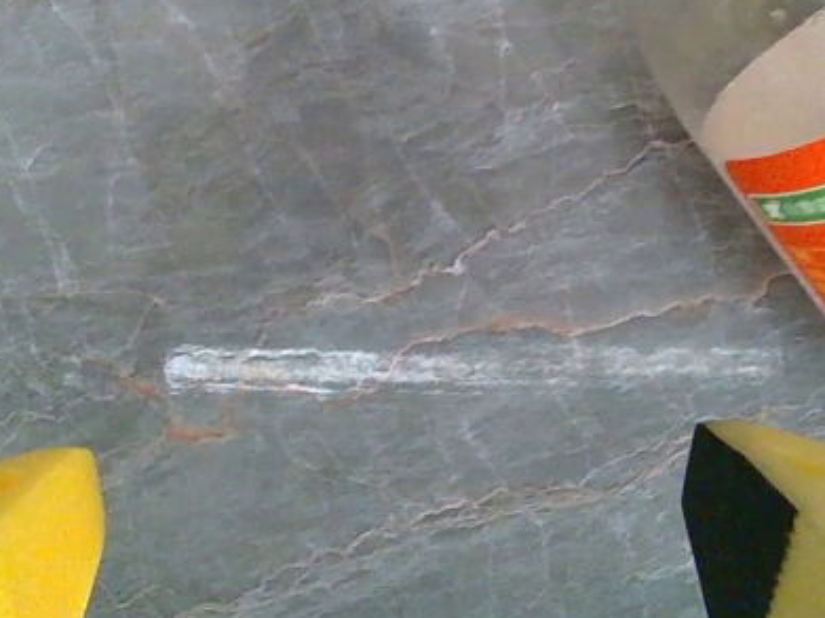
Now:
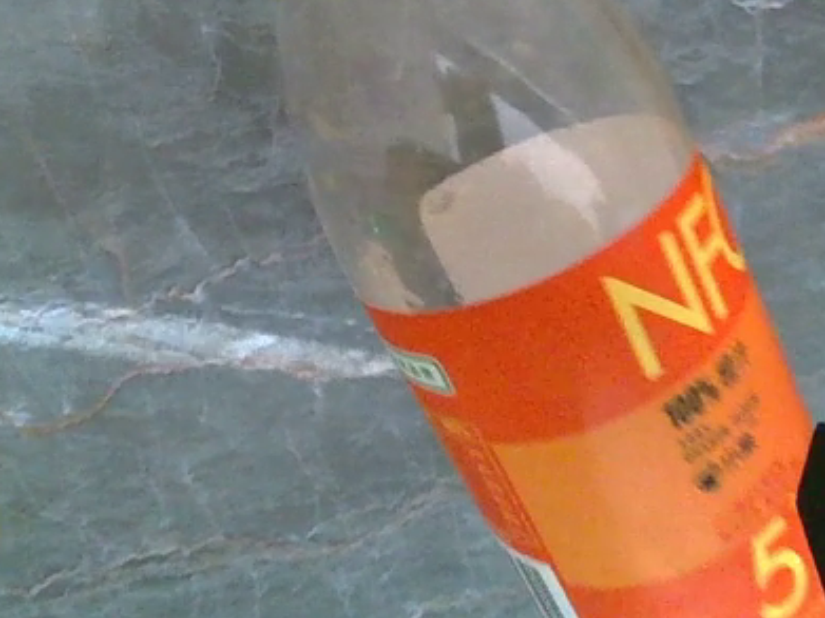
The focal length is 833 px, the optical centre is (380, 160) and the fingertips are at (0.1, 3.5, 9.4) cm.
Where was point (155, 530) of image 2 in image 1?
[445, 486]
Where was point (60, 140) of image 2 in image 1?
[326, 147]
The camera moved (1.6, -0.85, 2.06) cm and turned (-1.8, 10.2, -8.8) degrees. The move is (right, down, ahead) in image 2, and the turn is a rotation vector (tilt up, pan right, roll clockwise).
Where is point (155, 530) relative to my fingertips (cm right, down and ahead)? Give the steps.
Match in image 1: (445, 486)
Lens distortion: small
With the camera's turn undone = (445, 486) rotated by (1.8, -10.2, 8.8) degrees = (248, 453)
Disparity in x = 248 - 155 = 93 px
Pixels from centre = 248 - 380 = -132 px
Depth = (focal length * move right - pixels from centre * move ahead) / disparity = (833 * 1.6 - (-132) * 2.06) / 93 = (1332.8 - (-271.92)) / 93 = 1604.72 / 93 = 17.3 cm
Right of the camera = (x - centre x) * depth / focal length = (155 - 380) * 17.3 / 833 = -4.7 cm
Down from the camera = (y - centre y) * depth / focal length = (530 - 160) * 17.3 / 833 = 7.7 cm
From the fingertips = (right, down, depth) - fingertips = (-4.7, 7.7, 17.3) - (0.1, 3.5, 9.4) = (-4.8, 4.2, 7.9) cm
Between the fingers? no
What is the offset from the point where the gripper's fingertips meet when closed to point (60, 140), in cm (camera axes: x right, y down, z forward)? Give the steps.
Match in image 1: (326, 147)
Lens distortion: small
With the camera's turn undone = (326, 147) rotated by (1.8, -10.2, 8.8) degrees = (179, 100)
Disparity in x = 179 - 60 = 119 px
Pixels from centre = 179 - 380 = -201 px
Depth = (focal length * move right - pixels from centre * move ahead) / disparity = (833 * 1.6 - (-201) * 2.06) / 119 = (1332.8 - (-414.06)) / 119 = 1746.86 / 119 = 14.7 cm
Right of the camera = (x - centre x) * depth / focal length = (60 - 380) * 14.7 / 833 = -5.6 cm
Down from the camera = (y - centre y) * depth / focal length = (140 - 160) * 14.7 / 833 = -0.4 cm
From the fingertips = (right, down, depth) - fingertips = (-5.6, -0.4, 14.7) - (0.1, 3.5, 9.4) = (-5.7, -3.9, 5.3) cm
Between the fingers? no
